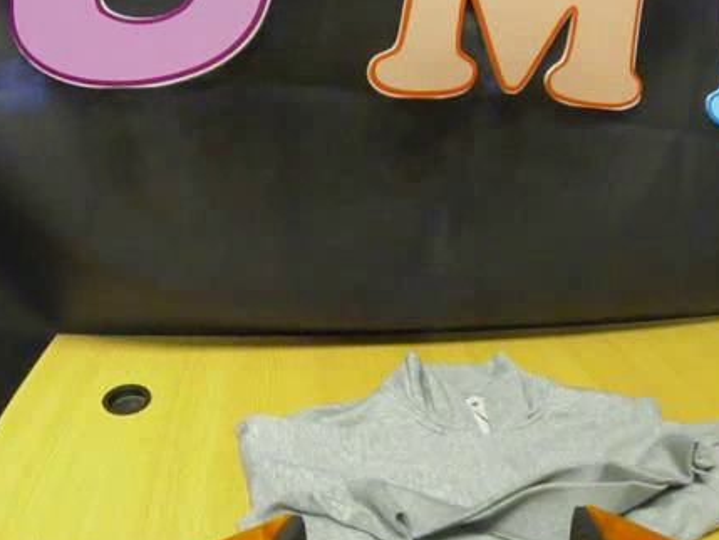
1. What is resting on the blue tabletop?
The tabletop is yellow; a garment is on it.
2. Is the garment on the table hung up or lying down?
Lying down
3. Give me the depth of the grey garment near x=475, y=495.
38.6 centimeters.
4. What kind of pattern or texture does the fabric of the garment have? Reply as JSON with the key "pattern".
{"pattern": "heathered"}
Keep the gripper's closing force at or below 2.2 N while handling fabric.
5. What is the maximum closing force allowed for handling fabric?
The maximum closing force allowed is 2.2 N.
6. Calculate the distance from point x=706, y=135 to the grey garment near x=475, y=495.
55.5 centimeters.
